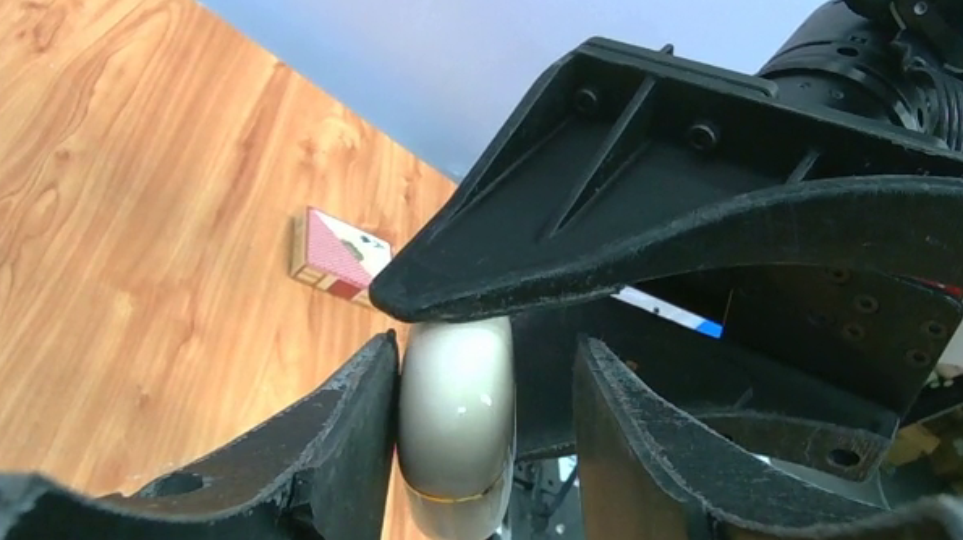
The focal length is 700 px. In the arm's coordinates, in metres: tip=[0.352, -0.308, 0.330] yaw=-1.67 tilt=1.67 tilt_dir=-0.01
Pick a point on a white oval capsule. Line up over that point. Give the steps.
White oval capsule: at (458, 353)
Where the gripper would land: (486, 343)
Offset right in the picture ≈ -0.011 m
Offset up in the picture ≈ -0.012 m
Picture right, in the arm's axes = (cos(yaw), sin(yaw)) = (cos(-1.67), sin(-1.67)) = (-0.099, -0.995)
Picture up, in the arm's axes = (-sin(yaw), cos(yaw)) = (0.995, -0.099)
Move = offset right × picture right + offset up × picture up = -0.011 × (-0.099, -0.995) + (-0.012) × (0.995, -0.099) = (-0.011, 0.012) m
Goal = tip + move = (0.352, -0.308) + (-0.011, 0.012) = (0.341, -0.296) m
Distance to move = √((-0.011)² + 0.012²) = 0.016 m
Already lined up (within 0.02 m)? 0.016 < 0.02, so yes
